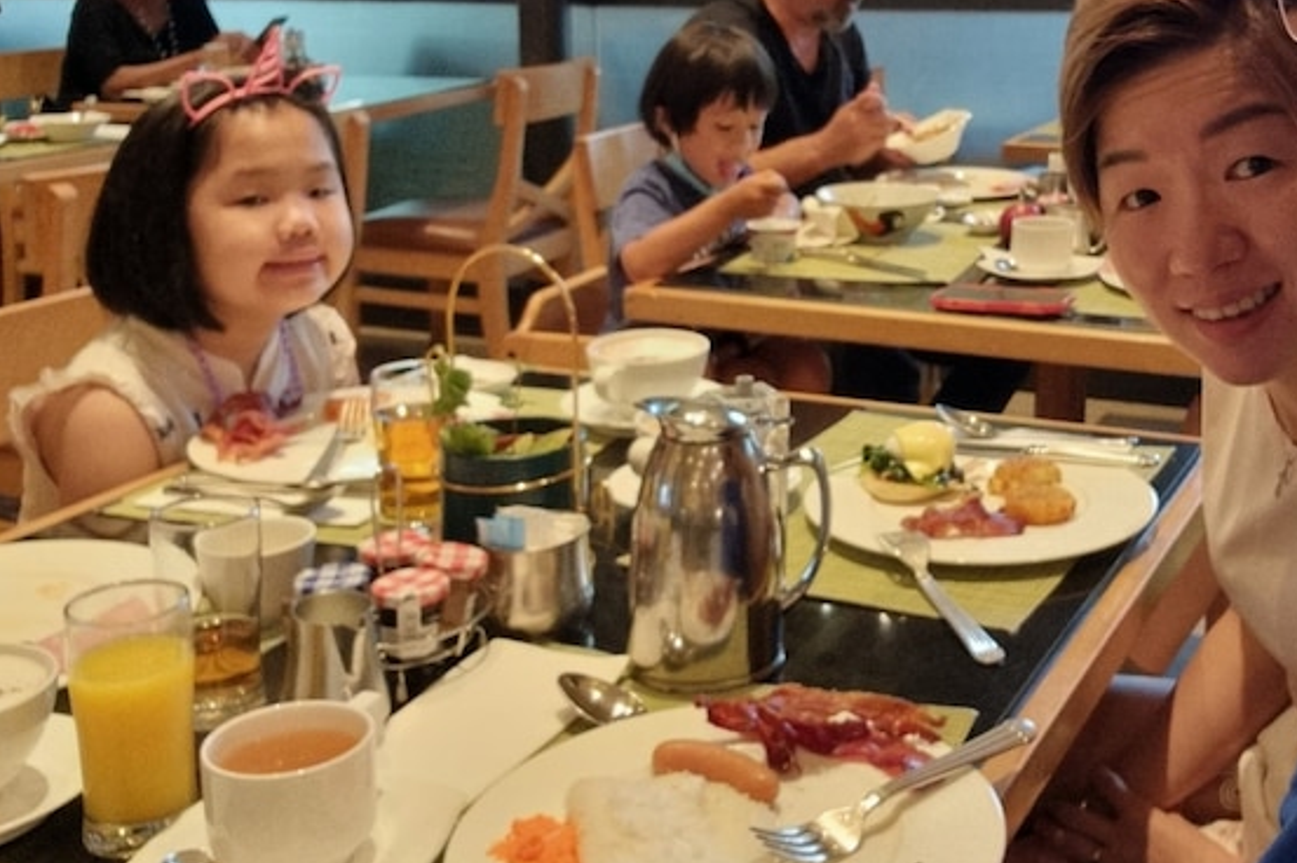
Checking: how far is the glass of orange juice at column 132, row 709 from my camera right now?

~1036 mm

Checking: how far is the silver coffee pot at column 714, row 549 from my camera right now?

~1194 mm

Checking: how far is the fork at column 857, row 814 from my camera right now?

~1046 mm

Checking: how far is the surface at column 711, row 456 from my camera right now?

~1221 mm

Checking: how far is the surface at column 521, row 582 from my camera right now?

~1265 mm

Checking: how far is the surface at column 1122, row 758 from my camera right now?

~1492 mm

